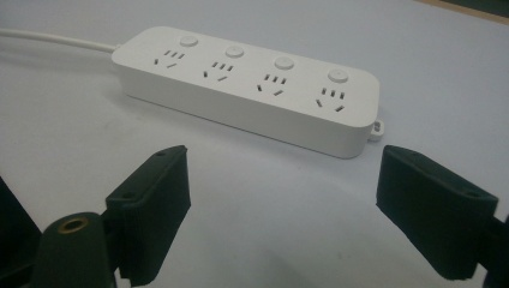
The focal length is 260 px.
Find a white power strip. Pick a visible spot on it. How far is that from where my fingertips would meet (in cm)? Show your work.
Where the fingertips would meet: at (274, 163), depth ~ 11.2 cm
White power strip: at (301, 100), depth ~ 17.2 cm
Ahead = object depth - fingertip depth = 17.2 - 11.2 = 6.0 cm
Right of the fingertips ~ 2.3 cm
Down from the fingertips ~ -3.8 cm
Total distance = sqrt(ahead**2 + right**2 + down**2) = sqrt(6.0**2 + 2.3**2 + (-3.8)**2) = 7.5 cm
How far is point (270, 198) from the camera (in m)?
0.159
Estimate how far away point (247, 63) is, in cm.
19.9
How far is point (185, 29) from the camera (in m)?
0.294
